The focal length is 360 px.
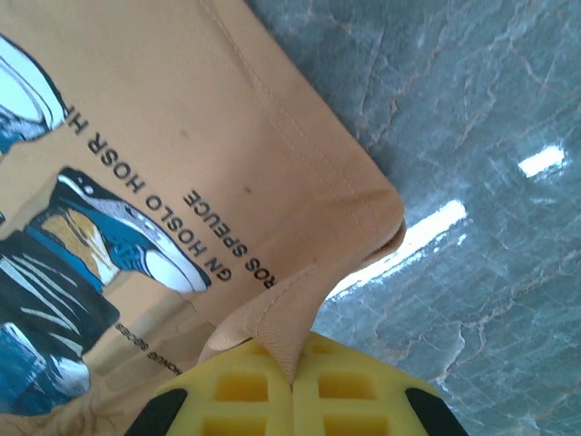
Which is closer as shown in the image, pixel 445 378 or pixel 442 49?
pixel 442 49

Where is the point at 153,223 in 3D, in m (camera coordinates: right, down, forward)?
(-0.062, 0.004, 0.157)

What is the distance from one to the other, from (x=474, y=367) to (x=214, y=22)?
18.4 cm

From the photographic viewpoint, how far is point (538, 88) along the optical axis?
11.1 cm

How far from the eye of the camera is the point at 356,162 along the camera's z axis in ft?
0.43

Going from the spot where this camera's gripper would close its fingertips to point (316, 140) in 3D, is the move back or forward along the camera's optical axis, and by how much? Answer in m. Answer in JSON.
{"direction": "forward", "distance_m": 0.036}

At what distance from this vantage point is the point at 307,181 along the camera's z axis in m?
0.14

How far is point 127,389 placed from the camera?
213 mm

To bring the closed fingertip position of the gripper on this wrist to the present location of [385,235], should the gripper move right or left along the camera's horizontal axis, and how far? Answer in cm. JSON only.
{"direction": "right", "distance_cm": 3.5}

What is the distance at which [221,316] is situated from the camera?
6.85 inches

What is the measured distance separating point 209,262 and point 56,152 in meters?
0.08

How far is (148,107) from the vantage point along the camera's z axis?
0.13 m

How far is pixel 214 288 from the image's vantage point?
0.17 metres

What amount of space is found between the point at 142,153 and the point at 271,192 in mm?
55

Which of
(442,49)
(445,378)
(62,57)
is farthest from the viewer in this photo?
(445,378)

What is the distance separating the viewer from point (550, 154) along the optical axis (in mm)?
119

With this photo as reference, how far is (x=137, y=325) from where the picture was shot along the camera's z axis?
0.19 m

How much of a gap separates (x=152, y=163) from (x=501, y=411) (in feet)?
0.67

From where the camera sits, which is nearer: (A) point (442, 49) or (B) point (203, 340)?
(A) point (442, 49)

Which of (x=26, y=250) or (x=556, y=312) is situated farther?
(x=26, y=250)

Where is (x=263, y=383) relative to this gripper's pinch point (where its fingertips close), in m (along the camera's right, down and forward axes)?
(-0.006, -0.001, -0.023)

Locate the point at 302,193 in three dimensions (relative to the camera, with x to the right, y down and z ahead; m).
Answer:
(0.003, -0.009, 0.139)

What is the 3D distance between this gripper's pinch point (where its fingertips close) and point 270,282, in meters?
0.07

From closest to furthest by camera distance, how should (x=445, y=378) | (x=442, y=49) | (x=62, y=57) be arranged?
(x=442, y=49) → (x=62, y=57) → (x=445, y=378)

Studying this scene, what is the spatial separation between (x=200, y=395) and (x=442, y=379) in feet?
0.50

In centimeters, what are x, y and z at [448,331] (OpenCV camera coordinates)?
(7.0, 5.3, 16.0)

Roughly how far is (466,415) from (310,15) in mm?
201
